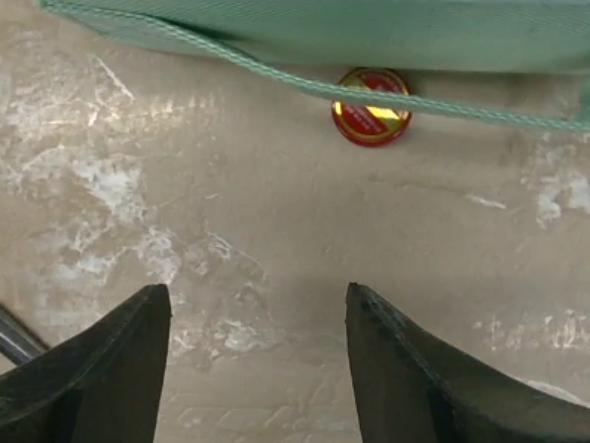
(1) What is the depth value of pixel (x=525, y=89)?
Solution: The distance from the camera to pixel (x=525, y=89) is 0.187 meters.
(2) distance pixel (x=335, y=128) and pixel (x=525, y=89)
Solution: distance from pixel (x=335, y=128) to pixel (x=525, y=89) is roughly 0.060 meters
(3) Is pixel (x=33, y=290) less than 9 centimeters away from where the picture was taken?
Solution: No
